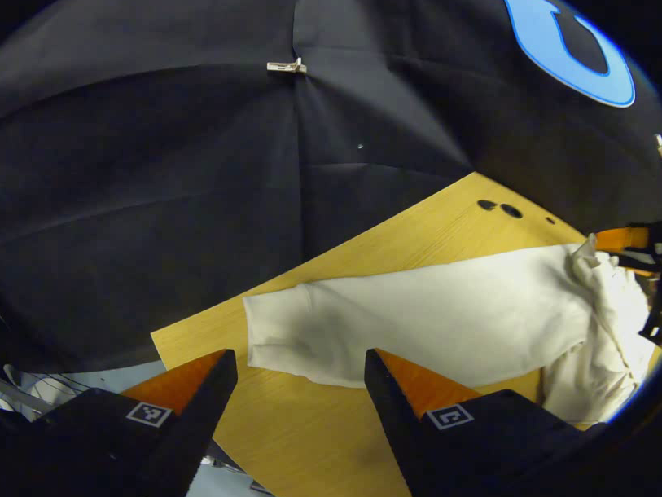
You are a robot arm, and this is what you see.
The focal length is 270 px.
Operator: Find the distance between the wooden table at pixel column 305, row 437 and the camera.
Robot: approximately 6.8 inches
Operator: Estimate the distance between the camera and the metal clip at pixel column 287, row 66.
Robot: approximately 17.4 inches
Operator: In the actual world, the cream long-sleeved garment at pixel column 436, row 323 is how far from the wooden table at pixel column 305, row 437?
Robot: approximately 7.3 inches
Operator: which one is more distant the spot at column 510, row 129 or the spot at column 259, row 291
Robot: the spot at column 510, row 129
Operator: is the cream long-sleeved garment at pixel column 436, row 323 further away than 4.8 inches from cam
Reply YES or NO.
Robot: YES
